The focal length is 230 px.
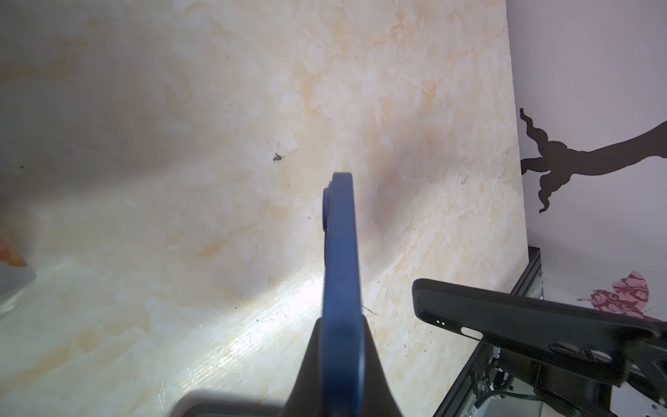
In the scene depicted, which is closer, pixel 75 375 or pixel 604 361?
pixel 75 375

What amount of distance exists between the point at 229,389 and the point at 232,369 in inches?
0.56

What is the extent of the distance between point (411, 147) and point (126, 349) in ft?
1.059

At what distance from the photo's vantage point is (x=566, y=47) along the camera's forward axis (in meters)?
0.482

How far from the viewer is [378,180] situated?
27.6 centimetres

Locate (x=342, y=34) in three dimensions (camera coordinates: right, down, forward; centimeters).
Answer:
(0.5, -15.8, 24.1)

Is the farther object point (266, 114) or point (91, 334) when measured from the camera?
point (266, 114)

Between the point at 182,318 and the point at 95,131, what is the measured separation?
0.125 m

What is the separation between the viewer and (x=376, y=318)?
28.0 centimetres

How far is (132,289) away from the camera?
149 mm

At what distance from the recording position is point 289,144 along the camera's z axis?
0.210 meters

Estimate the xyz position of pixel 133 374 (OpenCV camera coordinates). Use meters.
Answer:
(-0.132, 0.106, 0.151)

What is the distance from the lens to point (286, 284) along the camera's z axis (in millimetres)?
209

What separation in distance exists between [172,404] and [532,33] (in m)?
0.807

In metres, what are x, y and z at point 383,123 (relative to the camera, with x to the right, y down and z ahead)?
(0.055, -0.084, 0.279)

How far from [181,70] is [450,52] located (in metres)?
0.372

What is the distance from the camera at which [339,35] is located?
239 mm

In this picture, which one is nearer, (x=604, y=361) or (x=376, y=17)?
(x=604, y=361)

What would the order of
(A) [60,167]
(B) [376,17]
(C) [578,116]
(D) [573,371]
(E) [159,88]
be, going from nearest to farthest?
(A) [60,167]
(E) [159,88]
(D) [573,371]
(B) [376,17]
(C) [578,116]

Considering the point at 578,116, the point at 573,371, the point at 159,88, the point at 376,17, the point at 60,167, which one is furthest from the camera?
the point at 578,116

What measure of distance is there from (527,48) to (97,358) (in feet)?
2.648

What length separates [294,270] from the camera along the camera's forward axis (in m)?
0.214

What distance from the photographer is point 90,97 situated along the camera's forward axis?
137 millimetres
